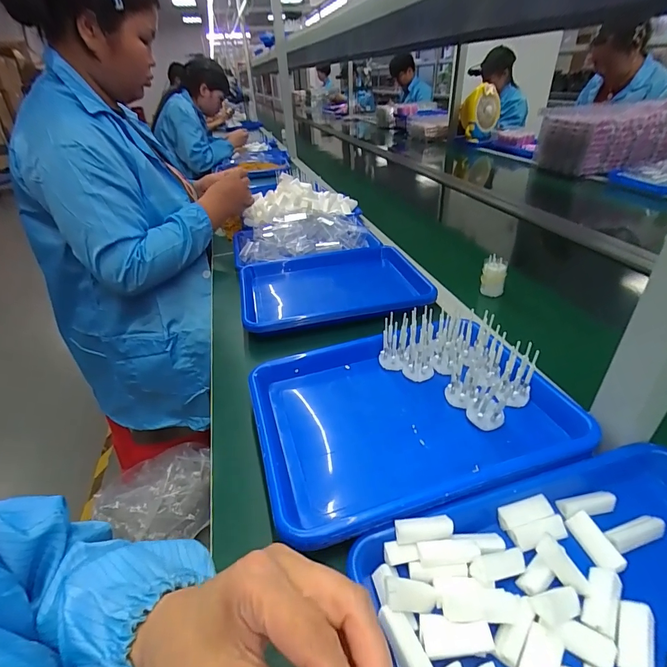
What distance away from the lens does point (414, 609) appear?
282 millimetres

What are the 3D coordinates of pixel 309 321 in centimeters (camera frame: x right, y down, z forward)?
(-3.9, -1.9, 61.5)

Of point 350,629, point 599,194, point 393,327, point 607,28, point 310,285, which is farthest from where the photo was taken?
point 607,28

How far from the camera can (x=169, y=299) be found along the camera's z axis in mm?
923

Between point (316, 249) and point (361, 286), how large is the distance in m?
0.167

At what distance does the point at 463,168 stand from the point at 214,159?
1.364 metres

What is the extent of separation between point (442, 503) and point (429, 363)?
19.6 centimetres

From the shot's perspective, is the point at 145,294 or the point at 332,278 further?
the point at 145,294

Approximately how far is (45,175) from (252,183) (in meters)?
0.914

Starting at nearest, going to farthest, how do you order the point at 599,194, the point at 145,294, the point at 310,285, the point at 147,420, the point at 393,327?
the point at 393,327 < the point at 310,285 < the point at 145,294 < the point at 147,420 < the point at 599,194

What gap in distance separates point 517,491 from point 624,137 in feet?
5.013

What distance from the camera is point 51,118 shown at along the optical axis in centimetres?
72.0

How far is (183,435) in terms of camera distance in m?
1.163

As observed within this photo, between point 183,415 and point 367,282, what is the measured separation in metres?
0.630

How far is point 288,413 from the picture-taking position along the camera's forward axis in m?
0.475

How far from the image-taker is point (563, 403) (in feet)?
1.353

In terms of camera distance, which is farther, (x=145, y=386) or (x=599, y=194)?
(x=599, y=194)

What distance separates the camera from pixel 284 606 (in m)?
0.162

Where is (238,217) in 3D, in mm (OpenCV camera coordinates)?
(-265, -323, 1058)

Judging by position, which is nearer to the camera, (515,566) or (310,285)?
(515,566)

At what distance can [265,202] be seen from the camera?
3.512ft

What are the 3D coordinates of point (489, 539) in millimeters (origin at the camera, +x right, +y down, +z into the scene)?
(132, 174, 323)

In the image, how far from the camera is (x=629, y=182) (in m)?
1.301
